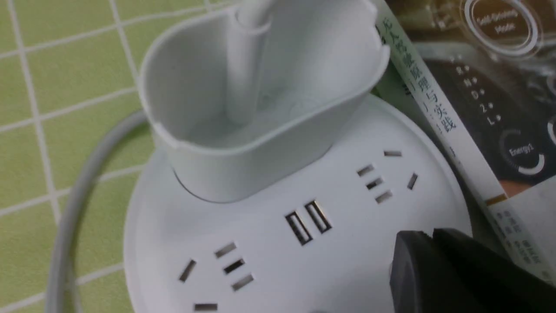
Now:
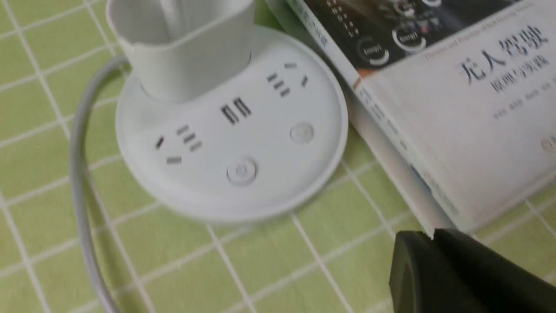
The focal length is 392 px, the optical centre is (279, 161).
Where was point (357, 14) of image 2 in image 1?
[497, 90]
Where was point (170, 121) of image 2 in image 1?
[208, 232]
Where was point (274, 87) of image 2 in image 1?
[367, 187]
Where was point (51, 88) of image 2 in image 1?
[46, 142]
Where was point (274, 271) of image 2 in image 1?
out of view
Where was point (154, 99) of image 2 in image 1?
[189, 192]
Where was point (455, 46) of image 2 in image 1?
out of view
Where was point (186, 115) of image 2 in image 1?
[234, 223]
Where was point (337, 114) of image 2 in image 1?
hidden
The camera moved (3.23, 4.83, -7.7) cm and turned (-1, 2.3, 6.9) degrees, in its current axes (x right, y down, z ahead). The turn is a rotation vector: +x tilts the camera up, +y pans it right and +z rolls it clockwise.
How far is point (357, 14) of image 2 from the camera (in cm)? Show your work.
Match in image 1: (497, 90)
Lens distortion: small
With the camera's turn undone = (497, 90) rotated by (1, -2.3, -6.9) degrees = (467, 60)
Shift in x = 467 - 357 = 110 px
Pixels from centre = 467 - 279 = 188 px
Depth = (focal length * move right - pixels from centre * move ahead) / shift = (392 * 3.23 - 188 * (-7.7)) / 110 = (1266.16 - (-1447.6)) / 110 = 2713.76 / 110 = 24.7 cm
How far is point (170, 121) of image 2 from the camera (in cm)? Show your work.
Match in image 1: (208, 232)
Lens distortion: small
With the camera's turn undone = (208, 232) rotated by (1, -2.3, -6.9) degrees = (201, 234)
Shift in y = 234 - 121 = 113 px
Pixels from centre = 234 - 161 = 73 px
Depth = (focal length * move down - pixels from centre * move ahead) / shift = (392 * 4.83 - 73 * (-7.7)) / 113 = (1893.36 - (-562.1)) / 113 = 2455.46 / 113 = 21.7 cm
